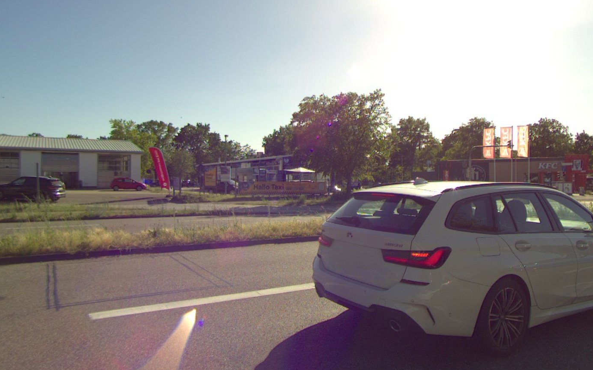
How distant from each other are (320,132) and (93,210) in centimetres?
1665

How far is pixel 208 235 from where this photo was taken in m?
9.14

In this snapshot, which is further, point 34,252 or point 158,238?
point 158,238

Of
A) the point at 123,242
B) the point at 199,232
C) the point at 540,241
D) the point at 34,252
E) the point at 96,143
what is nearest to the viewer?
the point at 540,241

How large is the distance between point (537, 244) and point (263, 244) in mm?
6138

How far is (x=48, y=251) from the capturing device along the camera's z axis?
293 inches

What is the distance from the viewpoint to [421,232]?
343 cm

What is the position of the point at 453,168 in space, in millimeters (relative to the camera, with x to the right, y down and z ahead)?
(28532, -2898, 77616)

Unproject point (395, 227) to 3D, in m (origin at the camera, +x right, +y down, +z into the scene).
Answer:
(0.83, 0.34, 3.57)

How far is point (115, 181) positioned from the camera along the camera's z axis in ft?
157

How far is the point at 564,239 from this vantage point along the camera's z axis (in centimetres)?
421

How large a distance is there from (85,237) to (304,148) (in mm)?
23024

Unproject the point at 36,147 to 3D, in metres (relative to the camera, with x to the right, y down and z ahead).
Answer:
(-30.15, -4.21, 48.69)

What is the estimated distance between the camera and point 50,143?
50193mm

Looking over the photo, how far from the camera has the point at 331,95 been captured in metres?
34.3

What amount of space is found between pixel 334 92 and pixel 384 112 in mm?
4392

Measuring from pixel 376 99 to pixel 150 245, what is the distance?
91.4 ft

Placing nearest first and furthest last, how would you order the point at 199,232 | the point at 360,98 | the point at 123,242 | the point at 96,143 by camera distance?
the point at 123,242
the point at 199,232
the point at 360,98
the point at 96,143

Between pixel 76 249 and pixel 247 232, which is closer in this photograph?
pixel 76 249

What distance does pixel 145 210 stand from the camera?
67.2ft

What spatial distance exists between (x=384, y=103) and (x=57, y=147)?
39003 mm

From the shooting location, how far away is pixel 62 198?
27.6 meters

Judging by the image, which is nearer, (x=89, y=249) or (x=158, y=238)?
(x=89, y=249)
